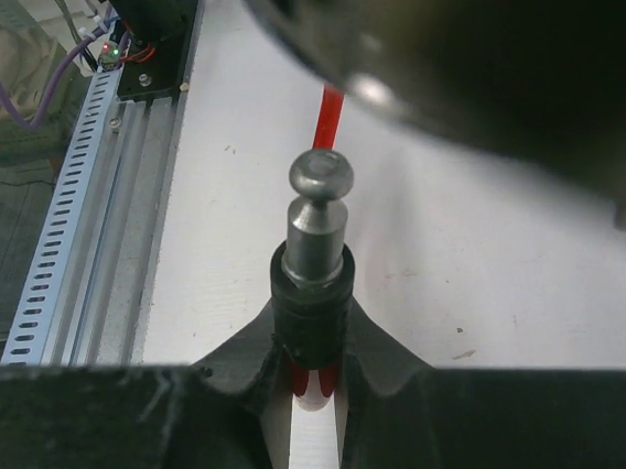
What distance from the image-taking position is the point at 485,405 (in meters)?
0.032

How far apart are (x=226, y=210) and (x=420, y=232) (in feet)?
0.533

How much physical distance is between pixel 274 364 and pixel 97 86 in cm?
50.9

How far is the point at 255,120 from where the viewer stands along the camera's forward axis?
40.9 cm

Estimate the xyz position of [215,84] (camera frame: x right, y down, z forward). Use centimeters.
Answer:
(-10.0, -15.4, 44.3)

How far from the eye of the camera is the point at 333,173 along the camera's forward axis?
6.3 cm

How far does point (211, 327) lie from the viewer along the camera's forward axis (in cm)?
32.2

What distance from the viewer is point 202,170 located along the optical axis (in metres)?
0.394

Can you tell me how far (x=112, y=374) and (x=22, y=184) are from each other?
992 millimetres

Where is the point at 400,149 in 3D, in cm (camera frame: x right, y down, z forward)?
(7.4, -7.2, 36.1)

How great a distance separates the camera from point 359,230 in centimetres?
33.4

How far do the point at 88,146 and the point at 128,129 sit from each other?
0.147 feet

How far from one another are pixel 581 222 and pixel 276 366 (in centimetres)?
29.8

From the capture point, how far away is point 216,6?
0.505 meters

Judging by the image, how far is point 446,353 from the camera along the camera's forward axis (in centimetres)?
27.9

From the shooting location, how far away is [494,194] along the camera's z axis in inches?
12.79

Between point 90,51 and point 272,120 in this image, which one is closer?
point 272,120

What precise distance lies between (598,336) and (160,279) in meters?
0.318

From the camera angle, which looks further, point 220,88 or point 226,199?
point 220,88

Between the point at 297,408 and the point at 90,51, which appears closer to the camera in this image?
the point at 297,408

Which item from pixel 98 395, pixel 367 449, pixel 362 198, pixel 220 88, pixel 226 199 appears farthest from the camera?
pixel 220 88

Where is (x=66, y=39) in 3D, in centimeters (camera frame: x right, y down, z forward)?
(-48.0, -38.1, 84.2)

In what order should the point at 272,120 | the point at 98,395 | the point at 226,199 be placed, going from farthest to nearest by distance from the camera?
the point at 272,120 > the point at 226,199 > the point at 98,395
